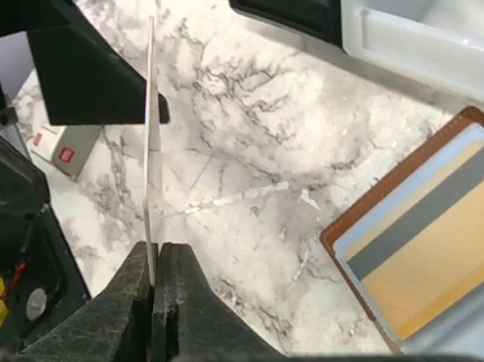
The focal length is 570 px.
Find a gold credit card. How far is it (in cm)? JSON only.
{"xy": [475, 217], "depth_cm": 24.9}
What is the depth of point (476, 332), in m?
0.238
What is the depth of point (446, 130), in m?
0.282
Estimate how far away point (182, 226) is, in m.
0.409
